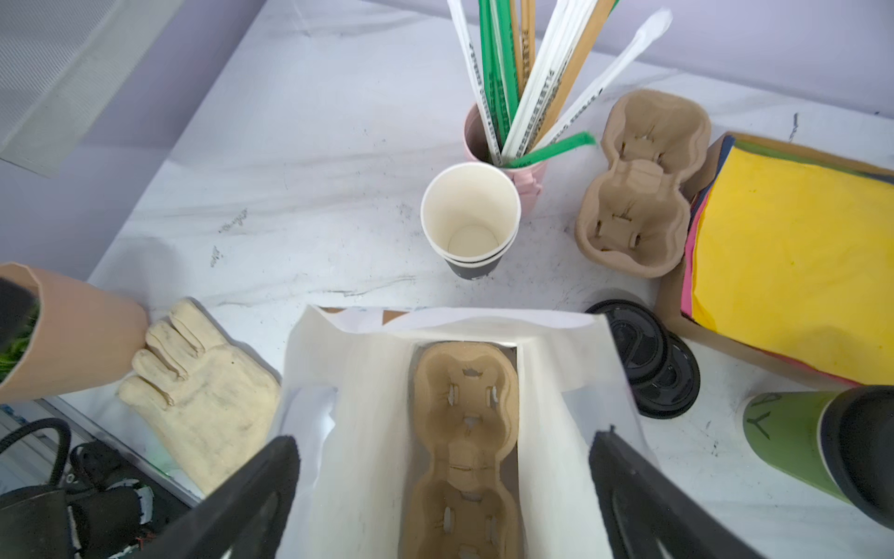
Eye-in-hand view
The cardboard box at (668, 313) gets reached by a sideways scan starting at the image centre if the scan goes which way, right or left? Answer: Right.
Suppose the image is mirrored so that its left and right trade places. Is the brown pulp cup carrier at (631, 226) then on the left or right side? Answer: Left.
